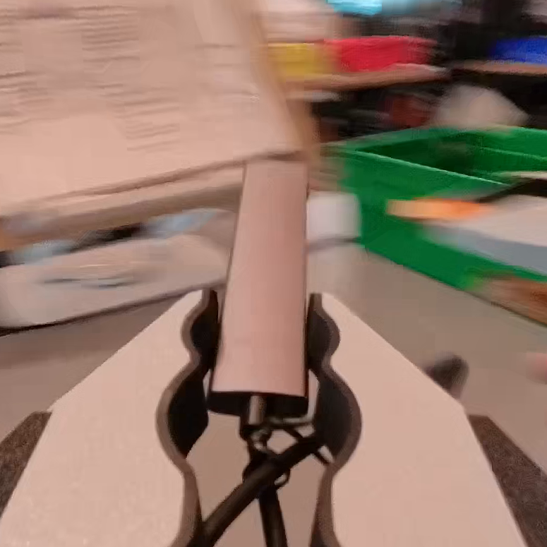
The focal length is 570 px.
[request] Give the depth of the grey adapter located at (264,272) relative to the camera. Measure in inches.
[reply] 6.0
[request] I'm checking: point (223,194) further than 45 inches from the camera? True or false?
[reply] False
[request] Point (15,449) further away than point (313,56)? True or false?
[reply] False
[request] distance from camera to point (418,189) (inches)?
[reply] 20.4
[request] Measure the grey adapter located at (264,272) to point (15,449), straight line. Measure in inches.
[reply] 3.3
